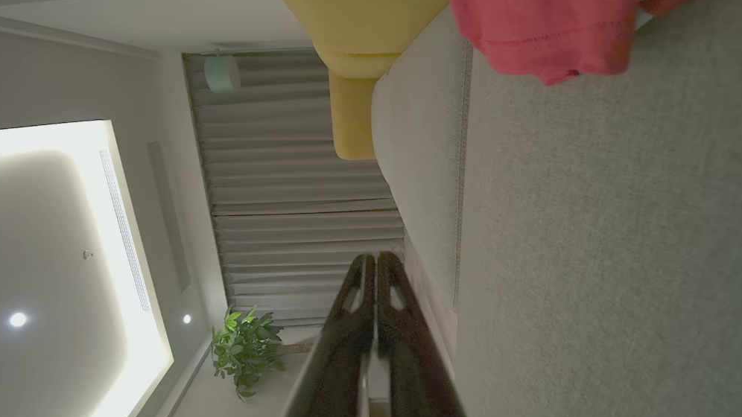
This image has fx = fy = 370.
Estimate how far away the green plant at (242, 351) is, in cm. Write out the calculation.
True span ~ 67.1 cm
Edge pixels: (215, 374), (274, 325)
Span in pixels = sqrt((274 - 215)**2 + (374 - 325)**2) = 77 px
Distance from the camera = focal length * true span / span in pixels = 370 * 67.1 / 77 = 322.4 cm
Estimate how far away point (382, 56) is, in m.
1.511
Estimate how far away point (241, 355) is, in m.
3.286
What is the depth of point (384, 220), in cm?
388.4
